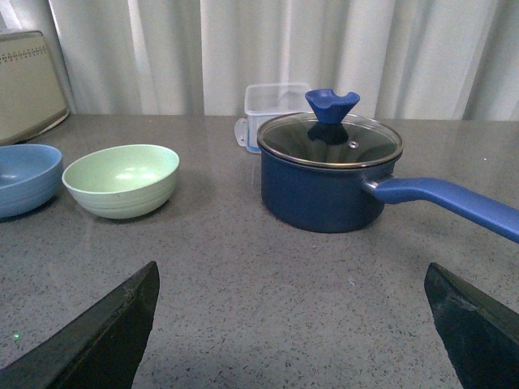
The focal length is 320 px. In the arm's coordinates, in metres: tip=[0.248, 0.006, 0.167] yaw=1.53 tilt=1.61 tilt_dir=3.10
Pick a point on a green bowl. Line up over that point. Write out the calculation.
Green bowl: pixel (122, 181)
Going straight down, the gripper lands: below the image
Gap right in the image ≈ -0.197 m
Gap up in the image ≈ 0.311 m
Image right, in the arm's axes = (cos(yaw), sin(yaw)) = (cos(1.53), sin(1.53)) = (0.041, 0.999)
Image up, in the arm's axes = (-sin(yaw), cos(yaw)) = (-0.999, 0.041)
Move = gap right × image right + gap up × image up = -0.197 × (0.041, 0.999) + 0.311 × (-0.999, 0.041) = (-0.319, -0.184) m
Goal = tip + move = (0.248, 0.006) + (-0.319, -0.184) = (-0.071, -0.178) m
Length of the move = √((-0.319)² + (-0.184)²) = 0.368 m
Lined up already (within 0.02 m)? 0.368 ≥ 0.02, so no
